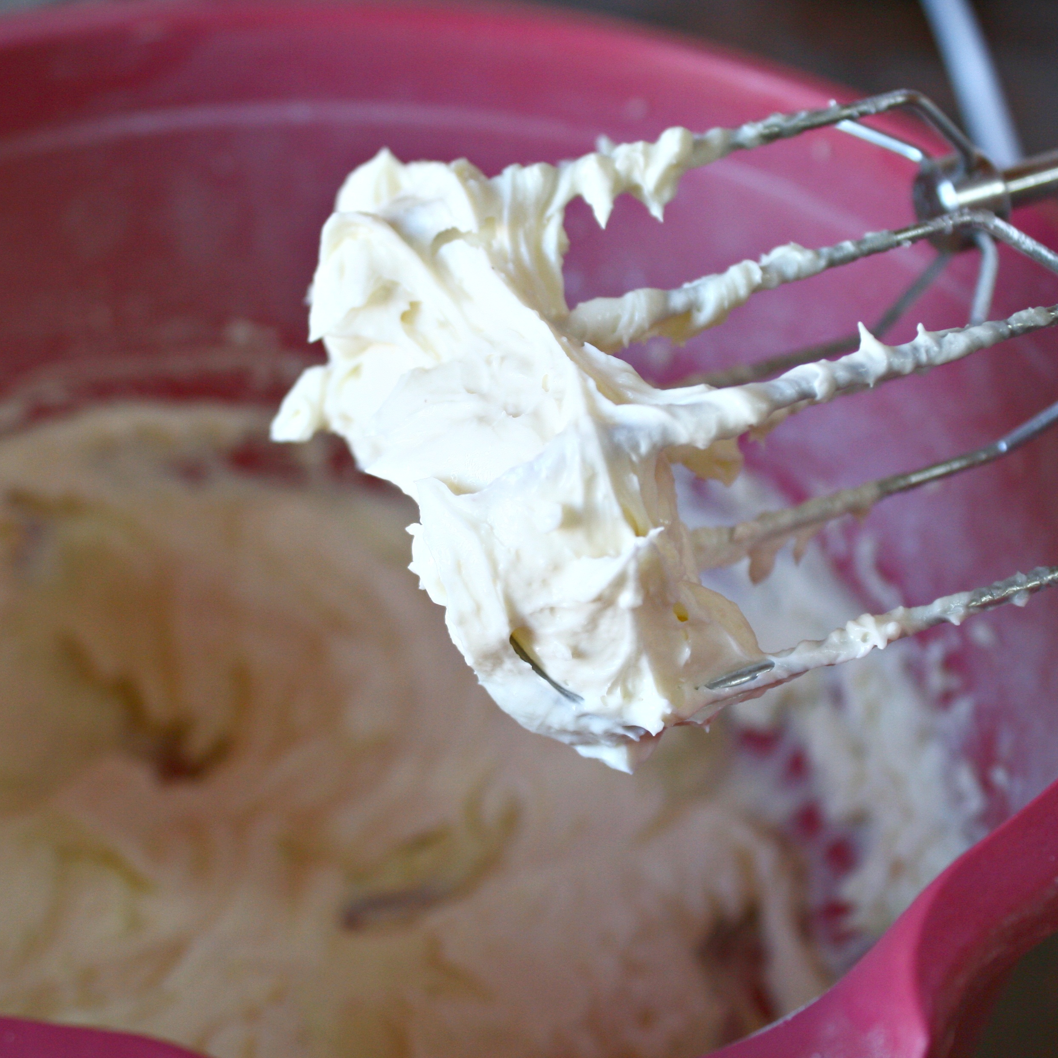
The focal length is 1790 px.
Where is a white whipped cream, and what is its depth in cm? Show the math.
Position in the image: (558, 435)
Edge pixels: (393, 156), (711, 713)
Span in pixels = sqrt((711 - 393)^2 + (713 - 156)^2) = 641 px
Physical span: about 7.8 cm
Depth = focal length * physical span / span in pixels = 1790 * 7.8 / 641 = 21.8 cm
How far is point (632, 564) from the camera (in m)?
0.202
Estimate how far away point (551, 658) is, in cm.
21.3
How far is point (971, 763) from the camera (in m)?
0.293
